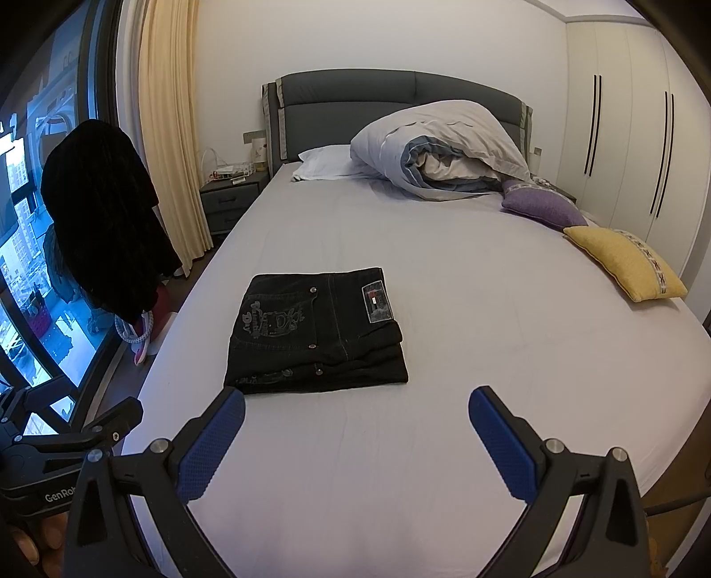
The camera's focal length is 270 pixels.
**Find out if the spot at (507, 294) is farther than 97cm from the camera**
No.

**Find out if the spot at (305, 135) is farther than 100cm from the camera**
Yes.

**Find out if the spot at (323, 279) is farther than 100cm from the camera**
No.

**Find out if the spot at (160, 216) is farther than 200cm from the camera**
No.

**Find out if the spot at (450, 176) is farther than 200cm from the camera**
No.

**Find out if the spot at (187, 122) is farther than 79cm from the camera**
Yes.

